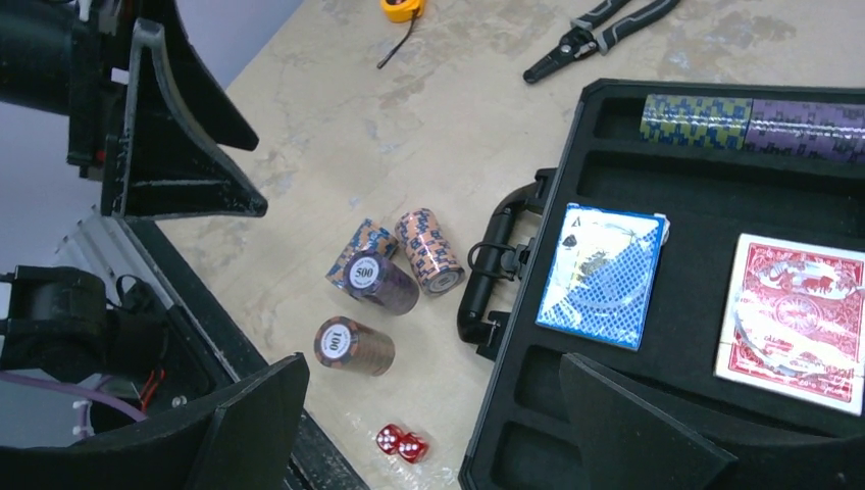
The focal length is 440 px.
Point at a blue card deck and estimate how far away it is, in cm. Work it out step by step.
Position in the image: (602, 276)
Edges: (586, 337), (618, 211)
Size in pixels = √((618 - 586)² + (337 - 211)²) = 130 px
True size ≈ 8.9 cm
Depth = focal length · true size / size in pixels = 440 · 8.9 / 130 = 30.1 cm
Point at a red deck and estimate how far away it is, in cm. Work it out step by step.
Position in the image: (791, 322)
Edges: (787, 394), (811, 245)
Size in pixels = √((811 - 787)² + (394 - 245)²) = 151 px
True size ≈ 8.9 cm
Depth = focal length · true size / size in pixels = 440 · 8.9 / 151 = 25.9 cm
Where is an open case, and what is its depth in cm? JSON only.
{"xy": [612, 153], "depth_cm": 33.5}
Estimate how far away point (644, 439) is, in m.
0.088
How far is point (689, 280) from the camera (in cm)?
27.9
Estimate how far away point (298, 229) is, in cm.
49.1
